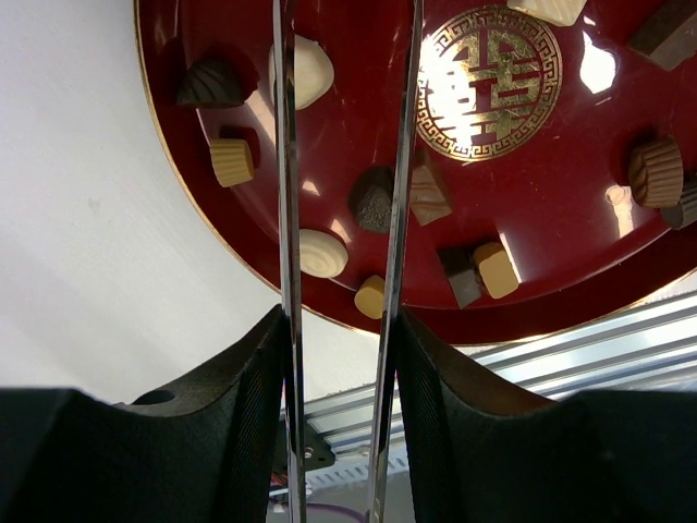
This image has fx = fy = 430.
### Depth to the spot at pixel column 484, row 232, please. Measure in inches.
9.7 inches, roughly.

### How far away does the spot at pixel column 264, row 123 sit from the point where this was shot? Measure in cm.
Maybe 21.6 centimetres.

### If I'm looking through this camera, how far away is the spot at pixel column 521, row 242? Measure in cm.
It's roughly 25.0 centimetres from the lens.

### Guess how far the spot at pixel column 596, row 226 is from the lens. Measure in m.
I'd estimate 0.241 metres.

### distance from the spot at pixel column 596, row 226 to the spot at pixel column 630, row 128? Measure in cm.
I get 5.6 centimetres.

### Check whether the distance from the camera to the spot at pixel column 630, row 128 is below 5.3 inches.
No

